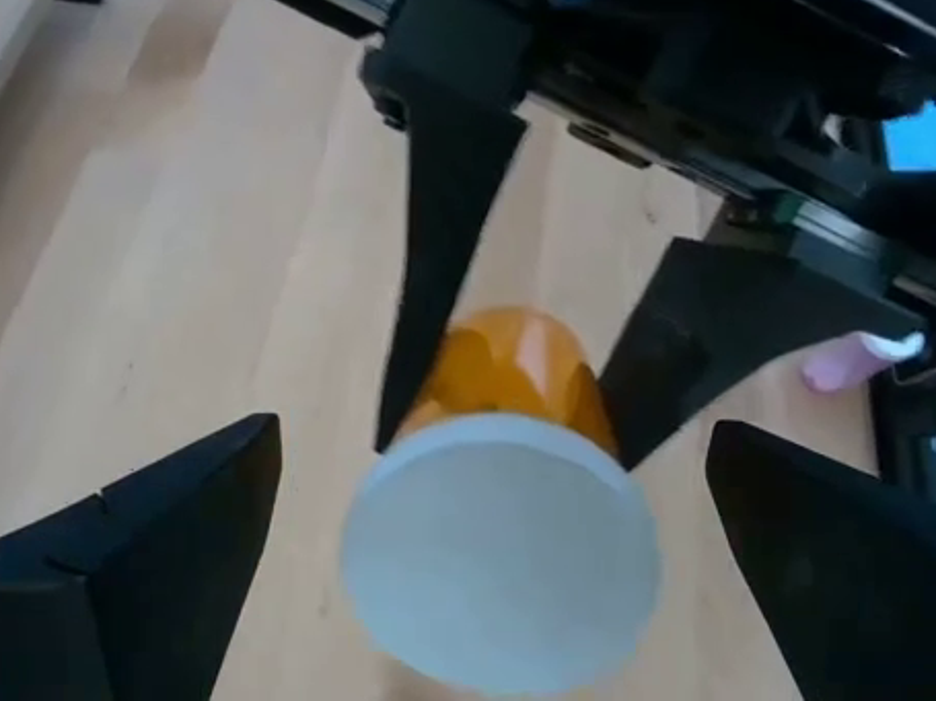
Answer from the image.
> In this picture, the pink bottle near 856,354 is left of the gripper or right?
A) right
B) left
A) right
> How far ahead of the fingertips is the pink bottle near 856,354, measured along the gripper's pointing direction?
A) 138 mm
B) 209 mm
B) 209 mm
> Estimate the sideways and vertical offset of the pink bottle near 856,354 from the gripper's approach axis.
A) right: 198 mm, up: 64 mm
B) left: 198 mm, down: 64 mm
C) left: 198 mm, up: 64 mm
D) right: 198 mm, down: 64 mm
D) right: 198 mm, down: 64 mm
